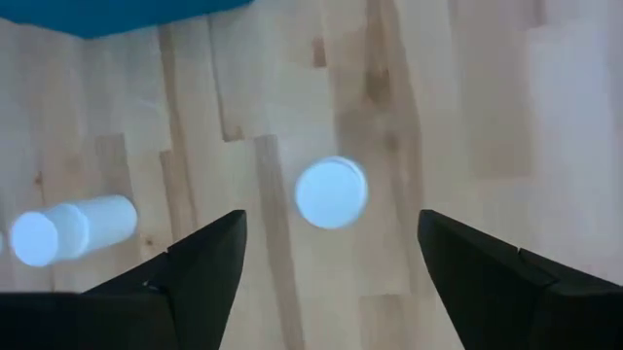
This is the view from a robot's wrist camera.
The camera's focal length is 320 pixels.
Between the spot at (185,158) and the spot at (535,177), the one more in the foreground is the spot at (535,177).
In camera coordinates, the spot at (296,129) has a depth of 0.24 meters.
The Euclidean distance from the spot at (296,129) to the spot at (114,131) measures 0.16 meters.
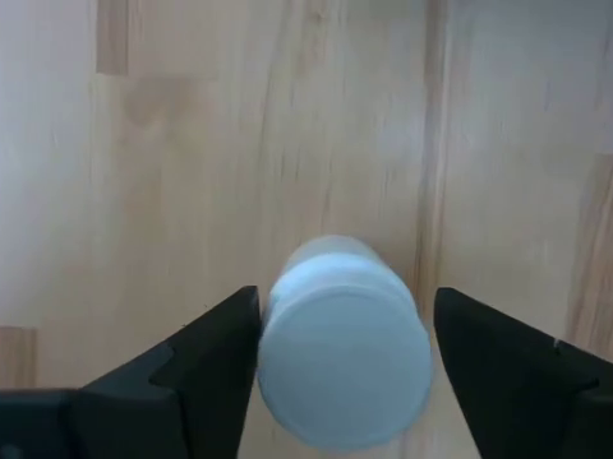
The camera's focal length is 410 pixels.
In camera coordinates, the spot at (309,162) has a depth of 0.15 meters.
The Euclidean distance from the spot at (488,228) to the spot at (576,97) measures 0.06 meters.
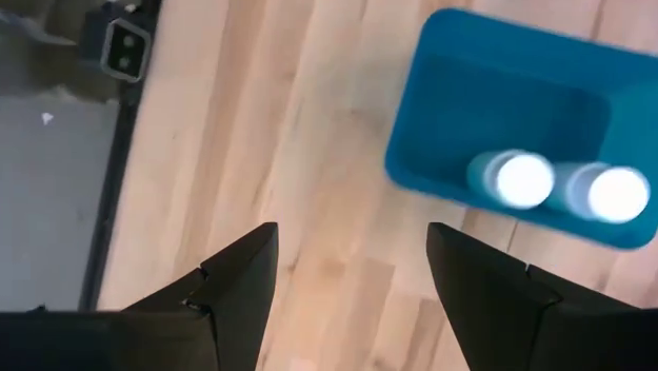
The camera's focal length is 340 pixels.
In camera coordinates, the spot at (250,168) has a depth of 0.32 meters.
The Euclidean distance from the spot at (203,144) to the spot at (240,272) measures 0.28 meters.
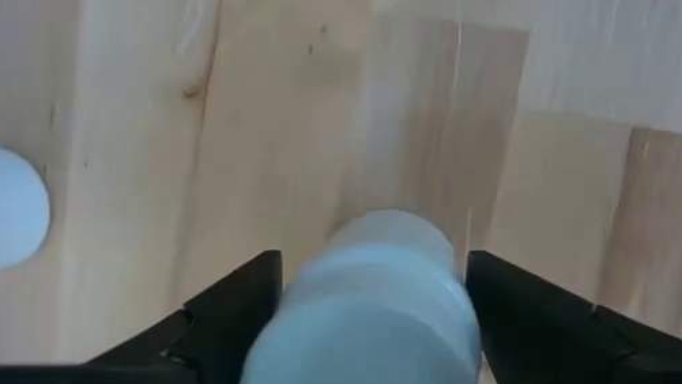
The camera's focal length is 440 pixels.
In camera coordinates, the spot at (8,38) has a depth of 0.15 meters.
The Euclidean distance from the spot at (0,134) to the spot at (189,256) measures 0.08 meters.
